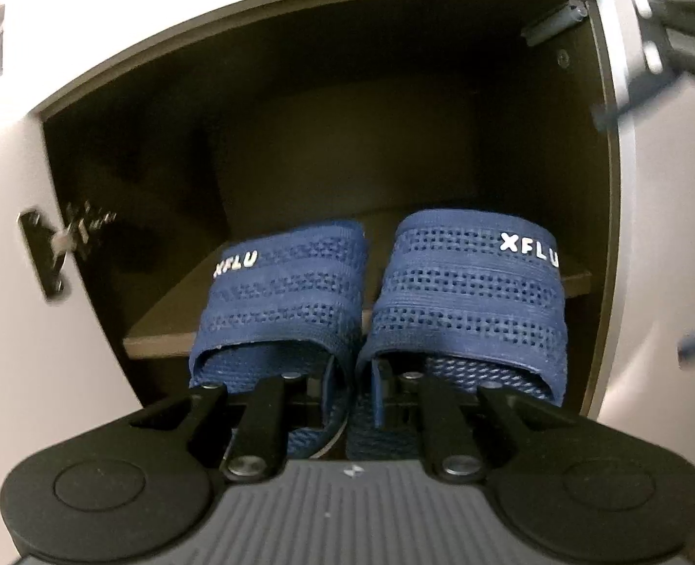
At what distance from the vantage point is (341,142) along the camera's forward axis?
48.9cm

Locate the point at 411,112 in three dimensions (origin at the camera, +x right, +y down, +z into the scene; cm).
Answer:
(8.8, -23.8, 46.8)

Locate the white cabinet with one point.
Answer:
(5, 297)

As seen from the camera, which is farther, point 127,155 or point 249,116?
point 249,116

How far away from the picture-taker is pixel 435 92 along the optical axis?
452mm

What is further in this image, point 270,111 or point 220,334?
point 270,111

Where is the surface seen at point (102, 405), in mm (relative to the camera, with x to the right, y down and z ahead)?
(-183, 92, 216)

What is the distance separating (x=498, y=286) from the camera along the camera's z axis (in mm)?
149

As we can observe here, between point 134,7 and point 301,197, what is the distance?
14.68 inches

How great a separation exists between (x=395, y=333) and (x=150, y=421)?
0.333 ft

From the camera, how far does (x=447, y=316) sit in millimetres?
147

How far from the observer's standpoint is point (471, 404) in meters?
0.087

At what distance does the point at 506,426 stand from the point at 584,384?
241 millimetres

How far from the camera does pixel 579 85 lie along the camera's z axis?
0.625 ft

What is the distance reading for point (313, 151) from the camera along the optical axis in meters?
0.494

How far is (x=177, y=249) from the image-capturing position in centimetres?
37.8

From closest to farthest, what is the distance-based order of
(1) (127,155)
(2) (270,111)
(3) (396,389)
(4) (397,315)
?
(3) (396,389)
(4) (397,315)
(1) (127,155)
(2) (270,111)

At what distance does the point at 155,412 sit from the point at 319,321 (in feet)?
0.282
